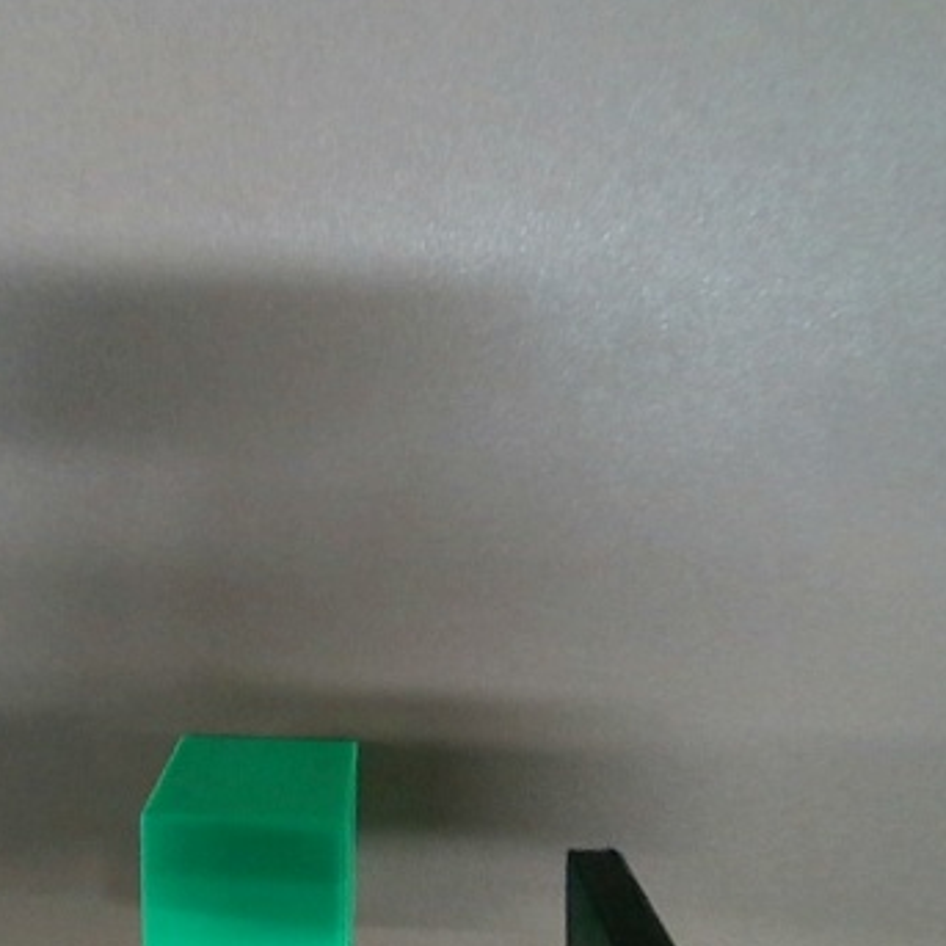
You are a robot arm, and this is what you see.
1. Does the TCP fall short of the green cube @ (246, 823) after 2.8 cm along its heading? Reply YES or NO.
NO.
